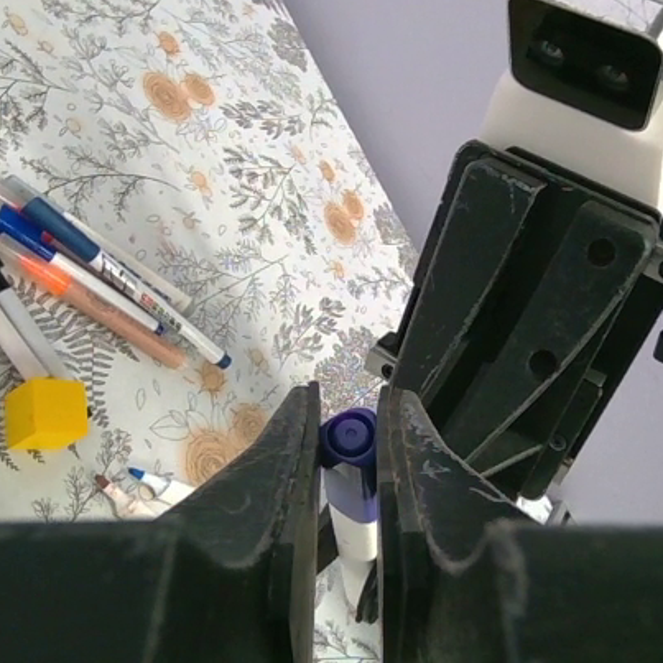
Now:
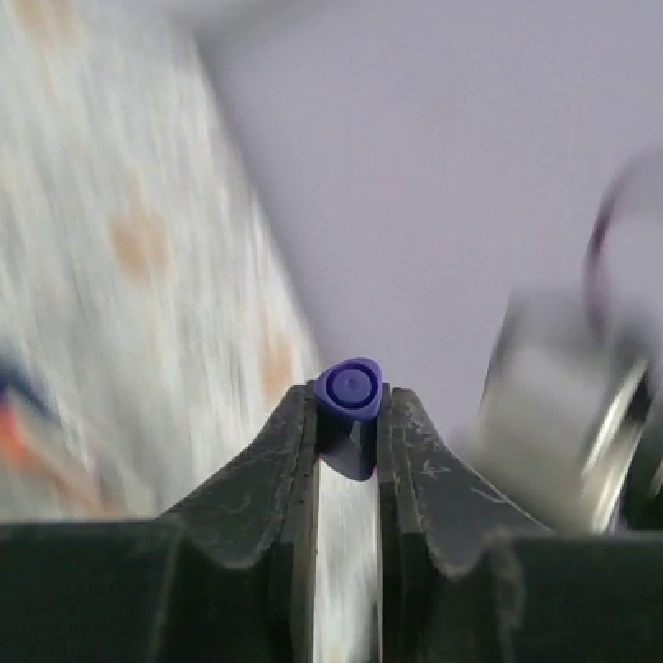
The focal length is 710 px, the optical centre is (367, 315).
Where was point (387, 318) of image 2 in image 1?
[449, 97]
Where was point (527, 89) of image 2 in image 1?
out of view
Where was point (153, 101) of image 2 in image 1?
out of view
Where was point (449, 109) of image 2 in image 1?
out of view
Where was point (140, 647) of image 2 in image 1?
on the gripper
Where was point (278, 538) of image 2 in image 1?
on the gripper
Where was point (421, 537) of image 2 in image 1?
on the gripper
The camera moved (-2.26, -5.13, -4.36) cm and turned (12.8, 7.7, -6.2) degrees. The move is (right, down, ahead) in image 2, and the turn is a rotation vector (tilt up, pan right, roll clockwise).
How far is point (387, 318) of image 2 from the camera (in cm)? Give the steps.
In image 1: (449, 97)
Lens distortion: small
Corrected for the turn = (449, 97) rotated by (-12.8, -7.7, 6.2) degrees = (365, 267)
Shift in y = 267 - 318 = -51 px
Pixels from centre = 267 - 315 = -48 px
Depth = (focal length · move down - pixels from centre · move ahead) / shift = (710 · (-5.13) - (-48) · (-4.36)) / (-51) = (-3642.3 - 209.28) / (-51) = -3851.58 / (-51) = 75.5 cm
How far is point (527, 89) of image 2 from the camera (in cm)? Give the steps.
In image 1: out of view, so can't triangulate
Depth by eye ≈ 70.3 cm
